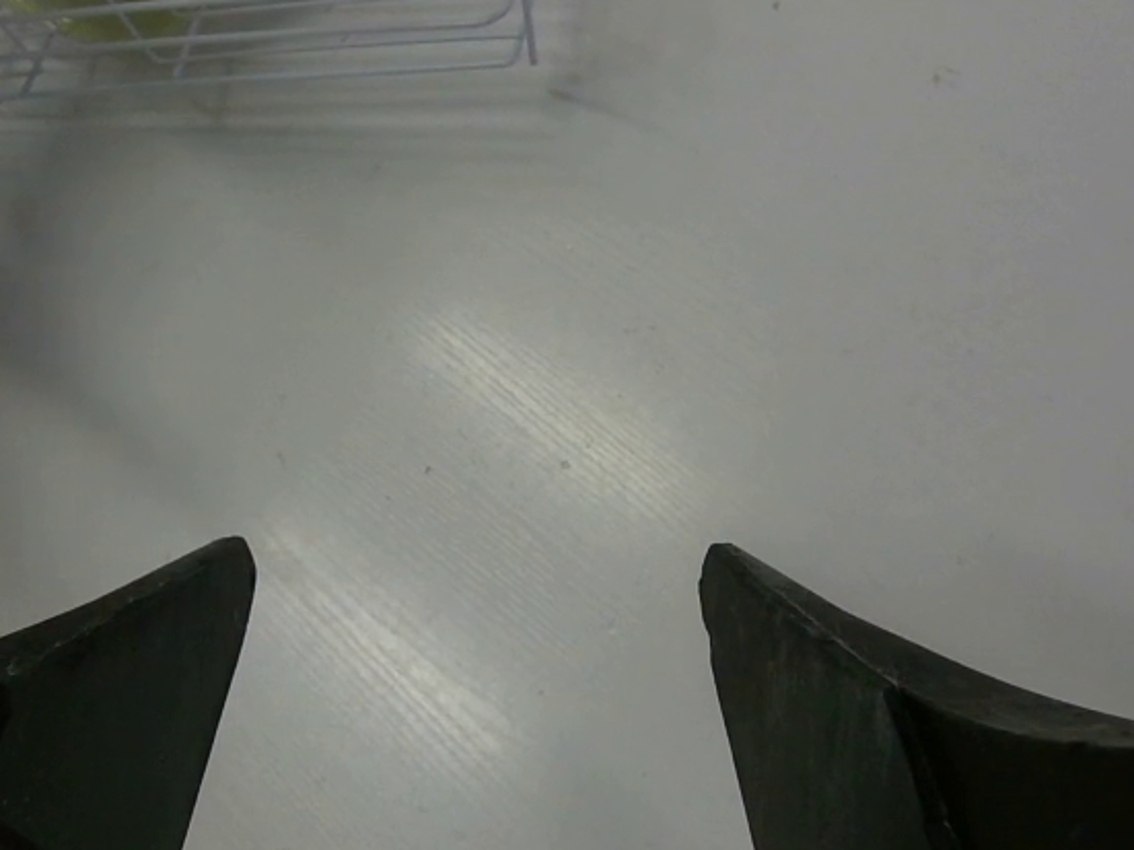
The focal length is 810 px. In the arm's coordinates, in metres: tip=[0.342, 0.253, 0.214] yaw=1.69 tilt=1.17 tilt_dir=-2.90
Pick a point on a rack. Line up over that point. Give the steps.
Rack: at (264, 25)
Where the gripper would land: (629, 629)
Error right in the picture ≈ -0.191 m
Error up in the picture ≈ 0.337 m
Picture right, in the arm's axes = (cos(yaw), sin(yaw)) = (cos(1.69), sin(1.69)) = (-0.119, 0.993)
Picture up, in the arm's axes = (-sin(yaw), cos(yaw)) = (-0.993, -0.119)
Move = error right × picture right + error up × picture up = -0.191 × (-0.119, 0.993) + 0.337 × (-0.993, -0.119) = (-0.312, -0.230) m
Goal = tip + move = (0.342, 0.253) + (-0.312, -0.230) = (0.030, 0.023) m
Distance to move = √((-0.312)² + (-0.230)²) = 0.388 m
Lined up already (within 0.02 m)? 0.388 ≥ 0.02, so no
